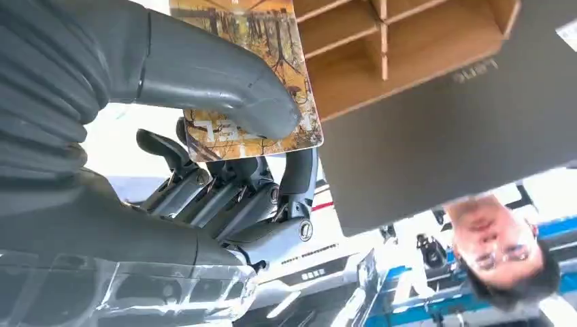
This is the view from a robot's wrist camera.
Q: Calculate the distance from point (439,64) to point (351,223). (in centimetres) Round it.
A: About 18 cm
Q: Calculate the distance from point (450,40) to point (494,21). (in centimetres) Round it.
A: About 4 cm
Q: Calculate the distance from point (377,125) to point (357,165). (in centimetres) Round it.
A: About 5 cm
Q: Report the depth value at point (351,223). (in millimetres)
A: About 331 mm
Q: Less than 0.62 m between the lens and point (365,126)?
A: Yes
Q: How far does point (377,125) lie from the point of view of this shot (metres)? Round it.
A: About 0.34 m
